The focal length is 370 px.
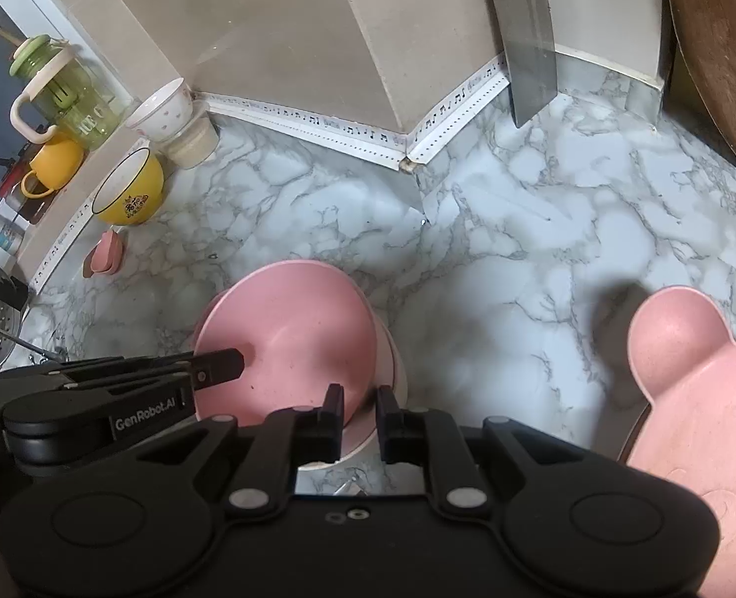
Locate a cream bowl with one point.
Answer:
[389, 365]

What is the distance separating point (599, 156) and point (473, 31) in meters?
0.166

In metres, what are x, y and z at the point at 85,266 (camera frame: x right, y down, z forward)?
(-0.477, -0.057, 0.491)

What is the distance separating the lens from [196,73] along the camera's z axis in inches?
17.06

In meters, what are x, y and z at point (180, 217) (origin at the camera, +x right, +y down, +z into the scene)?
(-0.257, -0.113, 0.454)

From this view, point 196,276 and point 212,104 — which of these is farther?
point 212,104

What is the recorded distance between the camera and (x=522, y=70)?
0.940 feet

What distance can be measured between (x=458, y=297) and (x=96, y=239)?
1.967 ft

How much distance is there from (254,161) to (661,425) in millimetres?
504

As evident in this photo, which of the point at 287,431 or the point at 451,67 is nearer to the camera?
the point at 287,431

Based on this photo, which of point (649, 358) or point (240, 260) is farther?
point (240, 260)

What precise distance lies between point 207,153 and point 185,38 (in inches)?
7.68

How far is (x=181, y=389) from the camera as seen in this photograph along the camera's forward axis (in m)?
0.138

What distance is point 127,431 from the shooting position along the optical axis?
105 mm

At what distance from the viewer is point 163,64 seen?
1.481 ft

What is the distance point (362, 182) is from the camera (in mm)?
348

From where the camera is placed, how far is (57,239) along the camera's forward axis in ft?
1.533

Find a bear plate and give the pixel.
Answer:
(691, 415)

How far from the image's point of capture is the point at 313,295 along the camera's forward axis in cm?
19.7
